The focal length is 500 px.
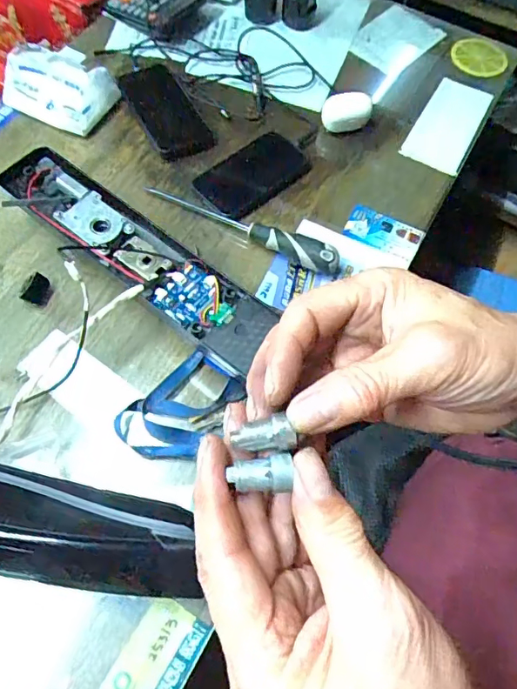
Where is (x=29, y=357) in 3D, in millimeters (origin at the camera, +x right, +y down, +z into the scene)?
(-244, 14, 526)

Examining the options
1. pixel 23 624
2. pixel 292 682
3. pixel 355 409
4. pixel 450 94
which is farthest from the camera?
pixel 450 94

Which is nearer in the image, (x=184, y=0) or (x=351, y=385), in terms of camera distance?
(x=351, y=385)

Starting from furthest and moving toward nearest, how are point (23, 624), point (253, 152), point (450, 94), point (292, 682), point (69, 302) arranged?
point (450, 94) → point (253, 152) → point (69, 302) → point (23, 624) → point (292, 682)

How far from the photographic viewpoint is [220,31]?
2.581 feet

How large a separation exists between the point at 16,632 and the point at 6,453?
0.493 ft

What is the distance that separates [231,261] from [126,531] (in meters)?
0.33

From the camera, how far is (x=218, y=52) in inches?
29.13

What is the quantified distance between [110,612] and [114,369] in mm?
228

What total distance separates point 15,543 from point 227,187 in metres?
0.46

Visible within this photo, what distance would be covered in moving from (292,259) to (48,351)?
290 mm

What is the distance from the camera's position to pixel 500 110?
880 millimetres

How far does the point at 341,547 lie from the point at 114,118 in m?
0.66

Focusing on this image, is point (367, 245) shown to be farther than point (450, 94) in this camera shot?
No

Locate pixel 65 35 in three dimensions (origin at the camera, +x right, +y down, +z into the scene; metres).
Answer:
(-0.327, -0.524, 0.824)

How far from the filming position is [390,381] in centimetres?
19.7

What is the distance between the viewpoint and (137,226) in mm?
532

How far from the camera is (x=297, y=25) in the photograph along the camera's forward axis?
79.2cm

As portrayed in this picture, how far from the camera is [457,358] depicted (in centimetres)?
19.5

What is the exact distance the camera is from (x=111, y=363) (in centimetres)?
53.1

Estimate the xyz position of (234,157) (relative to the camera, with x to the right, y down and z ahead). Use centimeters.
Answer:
(-3.1, -24.3, 64.1)

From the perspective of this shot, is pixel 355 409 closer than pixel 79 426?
Yes

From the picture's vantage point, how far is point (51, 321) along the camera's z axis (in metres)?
0.55
